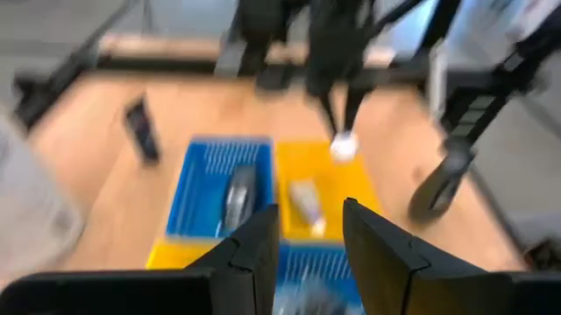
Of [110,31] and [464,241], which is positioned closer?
[464,241]

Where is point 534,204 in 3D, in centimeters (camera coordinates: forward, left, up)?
(151.3, -135.5, -23.7)

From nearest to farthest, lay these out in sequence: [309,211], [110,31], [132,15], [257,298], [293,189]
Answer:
[257,298] → [309,211] → [293,189] → [110,31] → [132,15]

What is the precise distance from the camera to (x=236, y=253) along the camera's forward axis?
0.217 ft

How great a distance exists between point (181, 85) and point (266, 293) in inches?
23.36

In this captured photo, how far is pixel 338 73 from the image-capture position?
0.28m

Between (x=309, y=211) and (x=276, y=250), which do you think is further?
(x=309, y=211)

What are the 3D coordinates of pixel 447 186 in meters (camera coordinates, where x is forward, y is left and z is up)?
(0.332, -0.194, -0.031)

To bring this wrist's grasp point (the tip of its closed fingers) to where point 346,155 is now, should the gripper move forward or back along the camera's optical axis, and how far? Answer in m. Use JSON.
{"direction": "forward", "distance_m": 0.196}

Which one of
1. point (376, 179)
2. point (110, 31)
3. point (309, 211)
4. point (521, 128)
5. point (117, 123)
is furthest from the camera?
point (110, 31)

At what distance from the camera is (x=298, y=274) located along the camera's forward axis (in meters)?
0.32

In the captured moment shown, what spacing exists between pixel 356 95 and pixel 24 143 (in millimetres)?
324

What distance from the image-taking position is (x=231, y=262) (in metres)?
0.06

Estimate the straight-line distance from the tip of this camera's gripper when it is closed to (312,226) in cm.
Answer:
25.6

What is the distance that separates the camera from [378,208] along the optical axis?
336 millimetres

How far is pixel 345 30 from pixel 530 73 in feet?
2.05

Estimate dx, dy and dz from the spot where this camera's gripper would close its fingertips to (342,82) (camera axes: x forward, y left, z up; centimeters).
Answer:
(18.6, -5.2, 10.0)

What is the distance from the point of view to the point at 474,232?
38.9 cm

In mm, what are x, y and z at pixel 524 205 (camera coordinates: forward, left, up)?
(1505, -1296, -240)

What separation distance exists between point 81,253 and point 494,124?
2452mm

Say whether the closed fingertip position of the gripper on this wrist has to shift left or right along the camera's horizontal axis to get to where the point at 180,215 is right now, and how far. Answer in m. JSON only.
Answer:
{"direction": "left", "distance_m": 0.129}

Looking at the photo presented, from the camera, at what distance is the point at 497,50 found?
279.8 centimetres

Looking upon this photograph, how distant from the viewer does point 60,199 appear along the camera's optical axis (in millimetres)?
309

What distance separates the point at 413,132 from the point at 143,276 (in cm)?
57.2

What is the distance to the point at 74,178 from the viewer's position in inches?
16.06

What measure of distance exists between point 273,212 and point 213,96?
52.1cm

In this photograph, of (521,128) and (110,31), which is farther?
(110,31)
